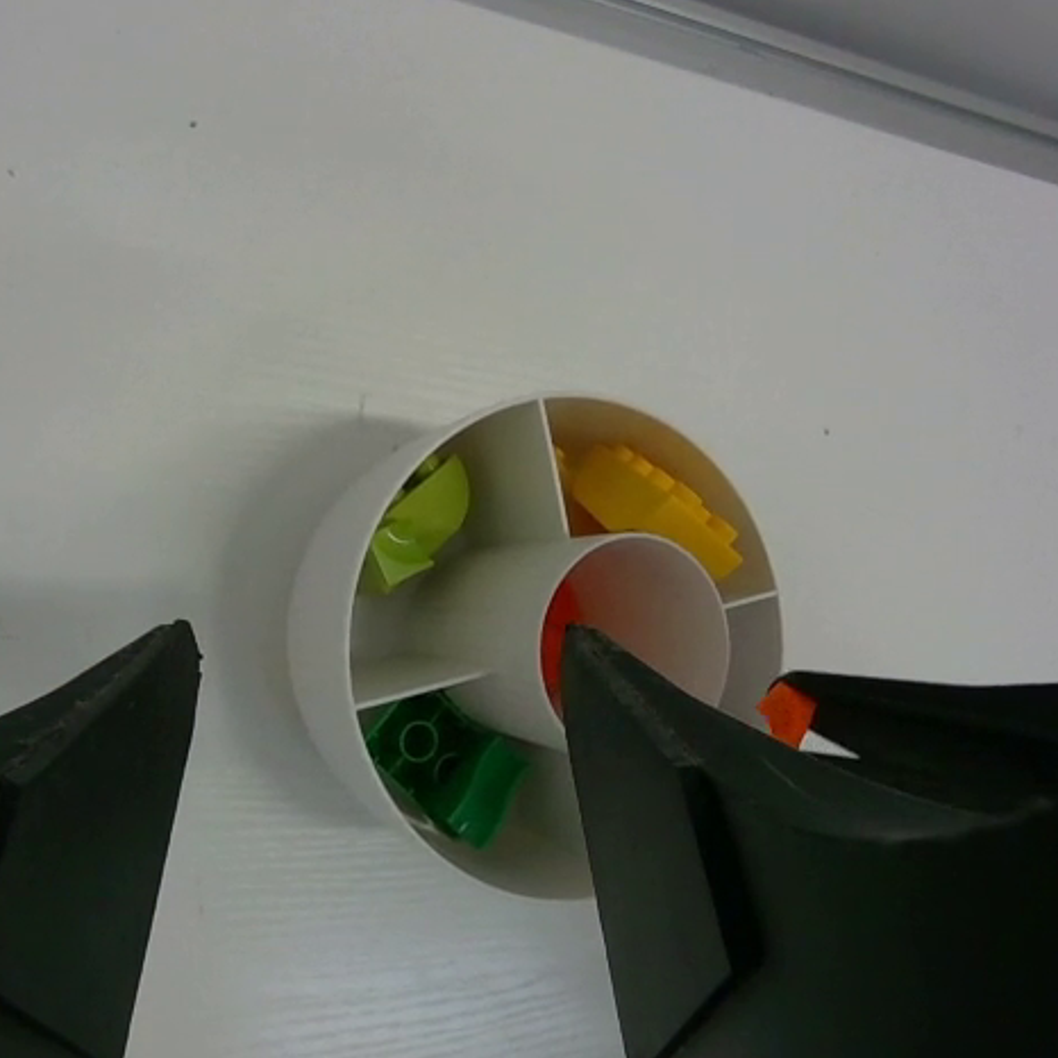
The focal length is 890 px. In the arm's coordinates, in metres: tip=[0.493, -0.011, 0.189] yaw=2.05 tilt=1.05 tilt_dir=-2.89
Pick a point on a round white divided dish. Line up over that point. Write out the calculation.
Round white divided dish: pixel (459, 630)
Going straight down, the gripper lands at: (211, 654)
Offset right in the image ≈ 0.063 m
Offset up in the image ≈ 0.007 m
Image right, in the arm's axes = (cos(yaw), sin(yaw)) = (cos(2.05), sin(2.05)) = (-0.461, 0.887)
Image up, in the arm's axes = (-sin(yaw), cos(yaw)) = (-0.887, -0.461)
Move = offset right × image right + offset up × image up = 0.063 × (-0.461, 0.887) + 0.007 × (-0.887, -0.461) = (-0.035, 0.053) m
New position = tip + move = (0.493, -0.011) + (-0.035, 0.053) = (0.458, 0.042) m
Length of the move = √((-0.035)² + 0.053²) = 0.064 m
Lined up to begin with (within 0.02 m)? 0.064 ≥ 0.02, so no
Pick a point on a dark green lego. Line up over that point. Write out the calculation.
Dark green lego: pixel (455, 766)
Going straight down, the gripper lands at: (211, 654)
Offset right in the image ≈ 0.072 m
Offset up in the image ≈ -0.036 m
Image right, in the arm's axes = (cos(yaw), sin(yaw)) = (cos(2.05), sin(2.05)) = (-0.461, 0.887)
Image up, in the arm's axes = (-sin(yaw), cos(yaw)) = (-0.887, -0.461)
Move = offset right × image right + offset up × image up = 0.072 × (-0.461, 0.887) + (-0.036) × (-0.887, -0.461) = (-0.001, 0.080) m
New position = tip + move = (0.493, -0.011) + (-0.001, 0.080) = (0.492, 0.069) m
Length of the move = √((-0.001)² + 0.080²) = 0.080 m
Lined up to begin with (within 0.02 m)? 0.080 ≥ 0.02, so no
